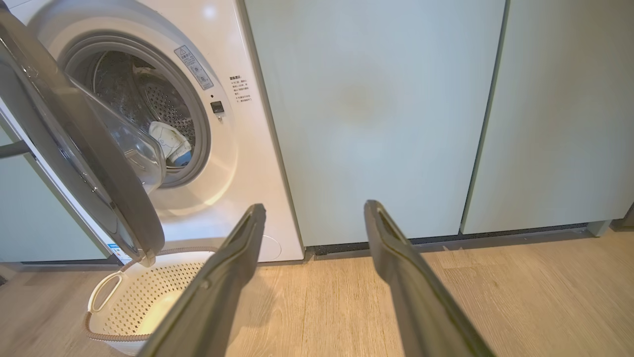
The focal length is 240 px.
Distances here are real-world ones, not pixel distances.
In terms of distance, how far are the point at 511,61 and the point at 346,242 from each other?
53.0 cm

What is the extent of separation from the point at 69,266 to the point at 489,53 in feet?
4.841

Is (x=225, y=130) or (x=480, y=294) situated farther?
(x=480, y=294)

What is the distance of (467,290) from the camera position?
597 millimetres

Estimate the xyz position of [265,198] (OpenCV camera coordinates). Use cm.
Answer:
(-12.2, 5.1, 59.5)

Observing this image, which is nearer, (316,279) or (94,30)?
(94,30)

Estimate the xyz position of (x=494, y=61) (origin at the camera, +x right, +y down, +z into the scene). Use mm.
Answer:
(314, -206, 415)

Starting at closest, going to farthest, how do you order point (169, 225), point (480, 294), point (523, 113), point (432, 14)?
point (432, 14), point (523, 113), point (480, 294), point (169, 225)

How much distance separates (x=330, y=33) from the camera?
401mm

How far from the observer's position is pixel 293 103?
468 mm

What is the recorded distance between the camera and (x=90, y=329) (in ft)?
1.606

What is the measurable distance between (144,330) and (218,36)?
0.735m

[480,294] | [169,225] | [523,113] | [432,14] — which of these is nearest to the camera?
[432,14]

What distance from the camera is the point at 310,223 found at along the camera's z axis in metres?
0.633

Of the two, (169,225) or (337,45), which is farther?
(169,225)

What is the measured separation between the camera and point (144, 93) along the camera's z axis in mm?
572

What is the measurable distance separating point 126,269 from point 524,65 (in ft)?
3.275

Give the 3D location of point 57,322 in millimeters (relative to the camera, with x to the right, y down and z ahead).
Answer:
(-792, 441, 689)

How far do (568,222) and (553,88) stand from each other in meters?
0.400

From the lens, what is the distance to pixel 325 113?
0.477 metres

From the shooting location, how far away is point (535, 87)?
0.434 m

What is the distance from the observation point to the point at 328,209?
606 millimetres

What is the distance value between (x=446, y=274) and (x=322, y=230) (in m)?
0.354
